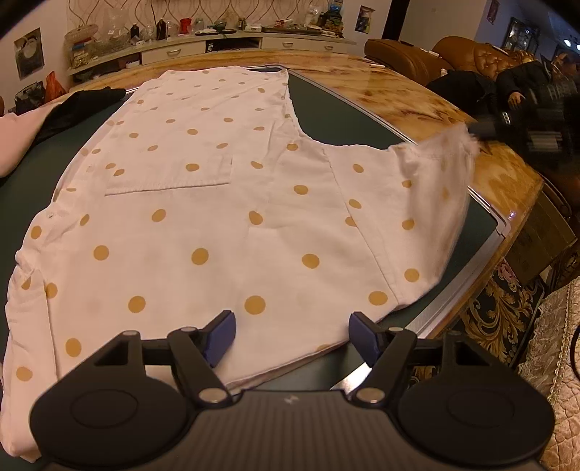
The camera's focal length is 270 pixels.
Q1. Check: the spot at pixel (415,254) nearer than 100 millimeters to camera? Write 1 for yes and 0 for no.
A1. 0

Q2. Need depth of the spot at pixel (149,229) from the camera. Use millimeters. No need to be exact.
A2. 194

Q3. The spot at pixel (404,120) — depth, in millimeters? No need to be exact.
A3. 451

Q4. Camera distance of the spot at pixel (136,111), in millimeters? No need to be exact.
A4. 325

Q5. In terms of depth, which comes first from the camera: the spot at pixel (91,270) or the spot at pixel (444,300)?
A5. spot at pixel (91,270)

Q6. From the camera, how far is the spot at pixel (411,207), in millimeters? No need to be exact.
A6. 247

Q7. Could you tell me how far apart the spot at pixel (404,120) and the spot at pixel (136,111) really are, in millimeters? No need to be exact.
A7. 478

